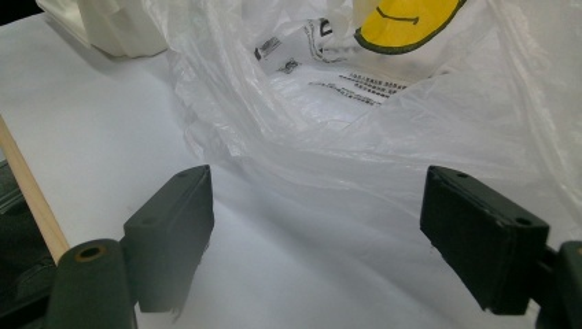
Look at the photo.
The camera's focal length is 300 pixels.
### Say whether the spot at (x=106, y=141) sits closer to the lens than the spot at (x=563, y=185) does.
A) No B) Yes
A) No

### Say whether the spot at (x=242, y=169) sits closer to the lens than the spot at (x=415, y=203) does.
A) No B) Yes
A) No

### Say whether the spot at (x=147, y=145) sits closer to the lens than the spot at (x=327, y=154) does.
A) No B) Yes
A) No

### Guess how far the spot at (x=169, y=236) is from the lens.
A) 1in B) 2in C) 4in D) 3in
D) 3in

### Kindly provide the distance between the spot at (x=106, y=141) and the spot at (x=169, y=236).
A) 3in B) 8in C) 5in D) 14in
B) 8in

